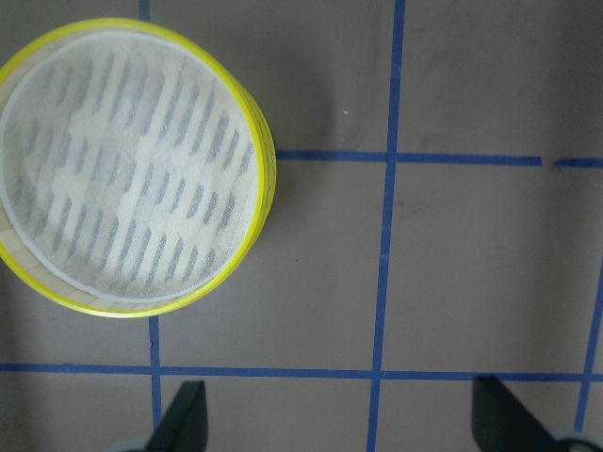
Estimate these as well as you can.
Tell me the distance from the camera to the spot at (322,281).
It's about 18.1 inches away.
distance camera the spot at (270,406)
That's 19.2 inches.
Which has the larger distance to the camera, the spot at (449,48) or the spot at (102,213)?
Probably the spot at (449,48).
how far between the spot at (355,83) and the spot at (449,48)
Estimated: 3.8 inches.
